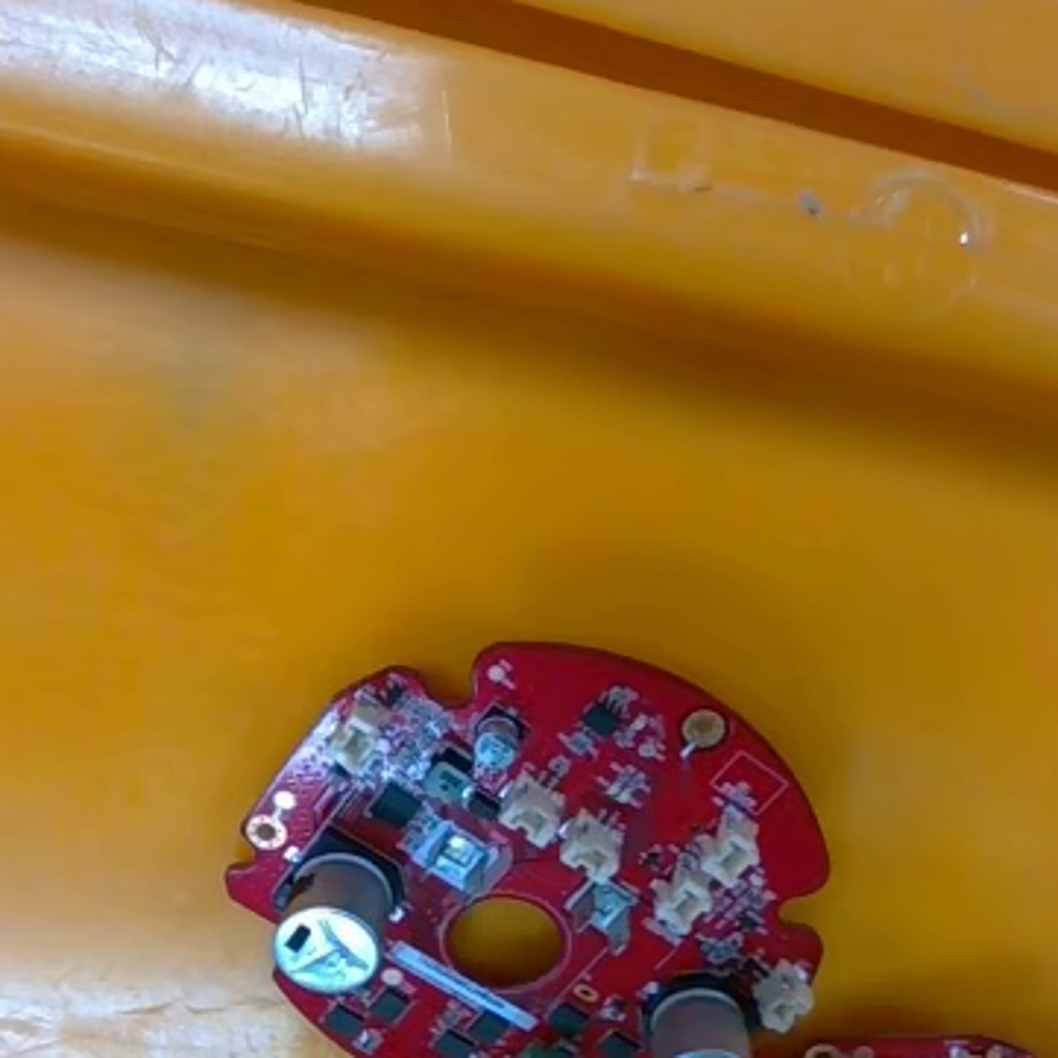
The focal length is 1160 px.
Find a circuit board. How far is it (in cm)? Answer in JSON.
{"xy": [649, 830], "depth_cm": 18.0}
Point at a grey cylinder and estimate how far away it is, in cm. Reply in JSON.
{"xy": [698, 1053], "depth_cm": 18.0}
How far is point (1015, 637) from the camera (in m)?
0.183
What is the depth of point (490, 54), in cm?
9.7
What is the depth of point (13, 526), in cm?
16.7
